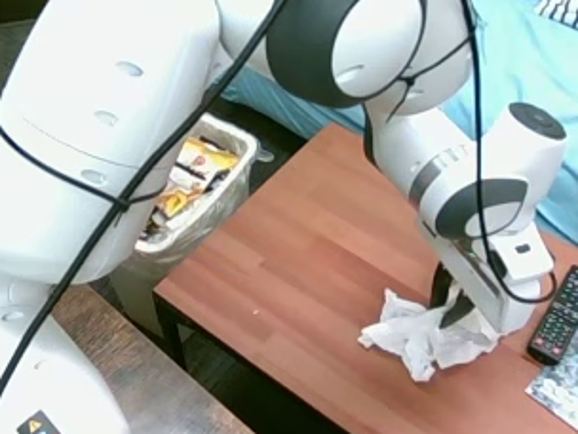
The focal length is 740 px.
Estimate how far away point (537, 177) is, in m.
0.789
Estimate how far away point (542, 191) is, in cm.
80.8
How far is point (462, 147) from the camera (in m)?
0.771
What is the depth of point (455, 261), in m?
0.933
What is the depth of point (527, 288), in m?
0.844
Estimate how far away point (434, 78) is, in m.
0.565
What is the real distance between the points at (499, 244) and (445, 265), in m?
0.135
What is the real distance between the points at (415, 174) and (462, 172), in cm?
5.2
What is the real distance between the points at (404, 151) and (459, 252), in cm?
20.1
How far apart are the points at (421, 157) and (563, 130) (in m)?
0.151
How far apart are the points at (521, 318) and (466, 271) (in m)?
0.086
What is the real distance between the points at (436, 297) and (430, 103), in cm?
47.3
